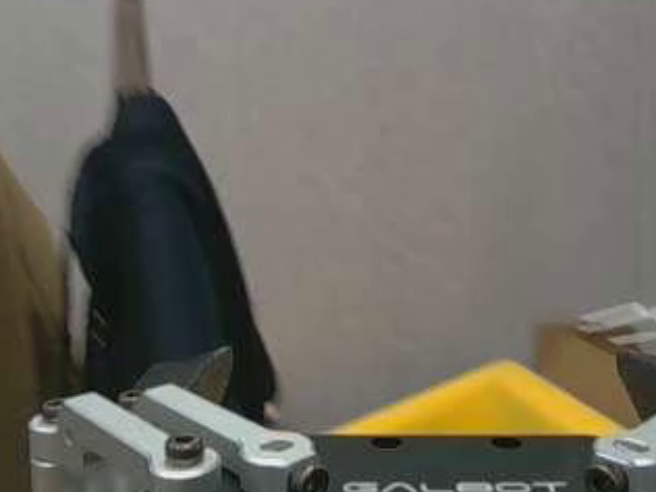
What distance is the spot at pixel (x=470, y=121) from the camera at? Approximately 112.6 cm.
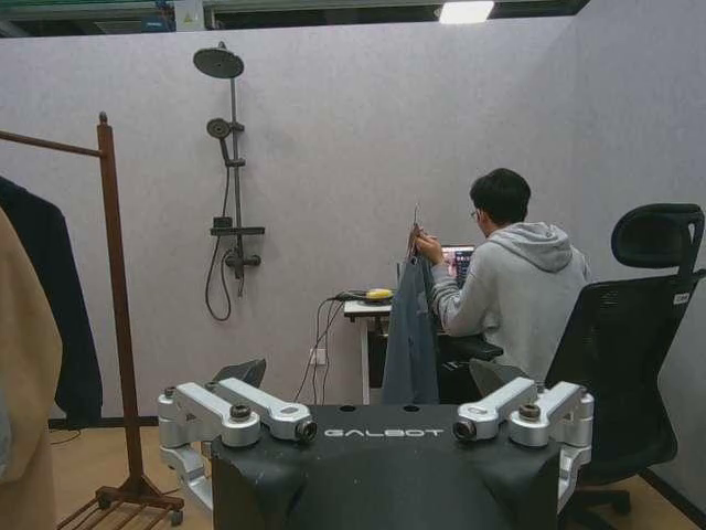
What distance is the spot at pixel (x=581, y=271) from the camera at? Approximately 139.2 cm.
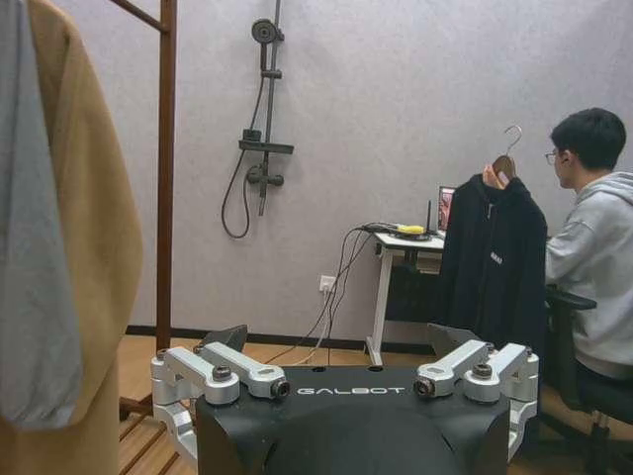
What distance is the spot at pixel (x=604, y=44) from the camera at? Approximately 203.7 cm.
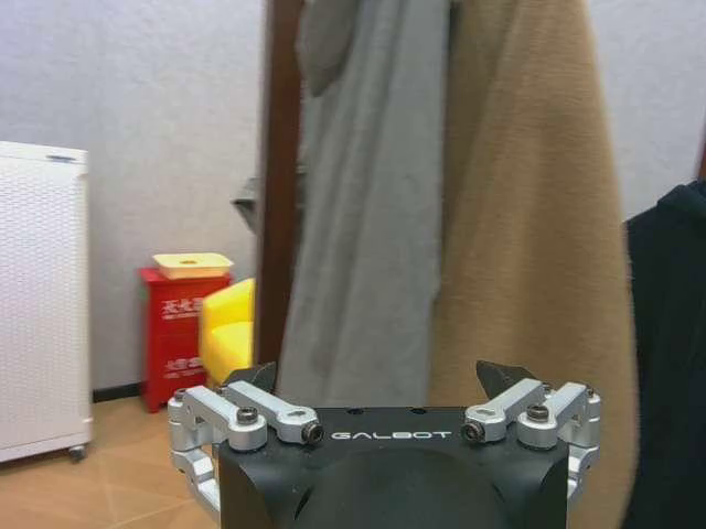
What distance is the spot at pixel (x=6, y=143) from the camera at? Approximately 126.5 cm.
